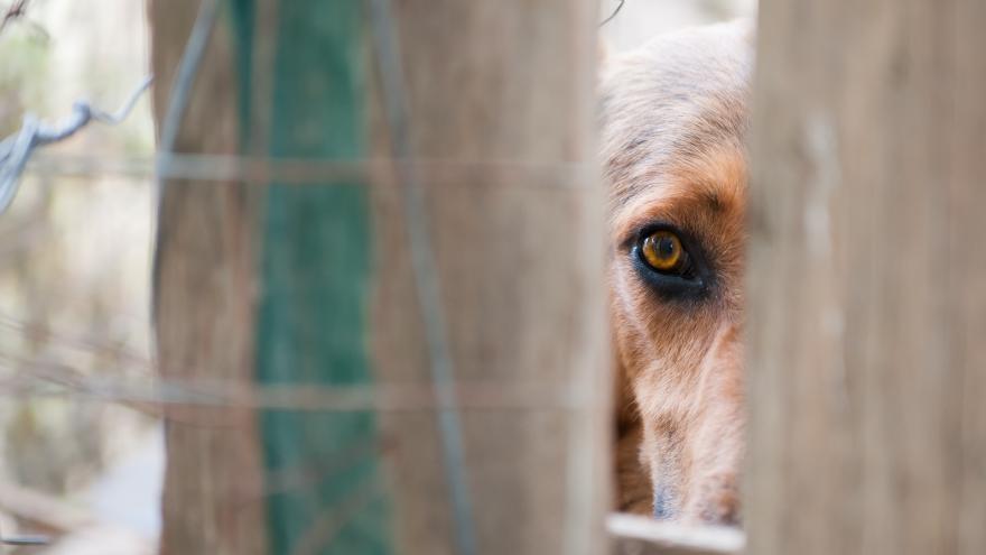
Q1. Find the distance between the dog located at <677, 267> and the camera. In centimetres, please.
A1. 63.4 centimetres

